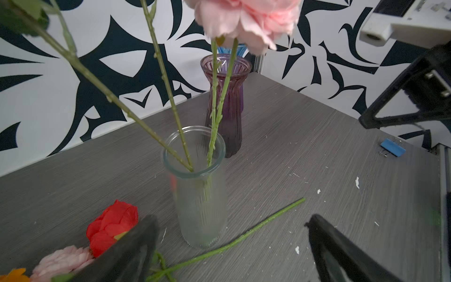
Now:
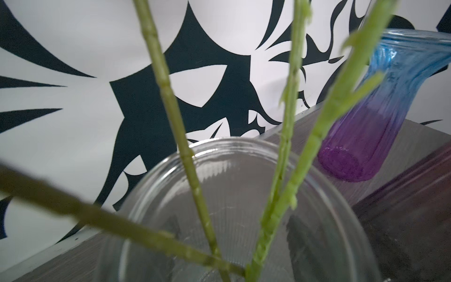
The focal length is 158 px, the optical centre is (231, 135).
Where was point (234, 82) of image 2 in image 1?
[155, 62]
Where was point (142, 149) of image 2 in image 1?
[94, 102]
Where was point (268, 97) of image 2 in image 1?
[187, 71]
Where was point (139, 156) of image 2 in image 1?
[93, 107]
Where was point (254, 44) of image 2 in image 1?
[165, 36]
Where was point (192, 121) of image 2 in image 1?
[127, 86]
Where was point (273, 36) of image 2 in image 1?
[179, 30]
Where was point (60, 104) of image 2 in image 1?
[41, 72]
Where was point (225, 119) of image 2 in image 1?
[153, 86]
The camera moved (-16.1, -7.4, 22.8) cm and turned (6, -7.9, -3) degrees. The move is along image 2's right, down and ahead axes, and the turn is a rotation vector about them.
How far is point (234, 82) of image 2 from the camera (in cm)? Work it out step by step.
Match in image 1: (155, 62)
Lens distortion: small, but non-square pixels can throw off triangulation
Depth ≈ 30.9 cm
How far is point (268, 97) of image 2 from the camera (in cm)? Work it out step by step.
Match in image 1: (187, 71)
Lens distortion: small
With the camera's turn undone = (187, 71) rotated by (-6, 7.9, 3) degrees = (214, 89)
Disparity in x = 214 - 268 = -54 px
Pixels from centre = 214 - 231 = -17 px
Depth = (focal length × move right - pixels from centre × move ahead) / disparity = (158 × (-16.1) - (-17) × 22.8) / (-54) = (-2543.8 - (-387.6)) / (-54) = -2156.2 / (-54) = 39.9 cm
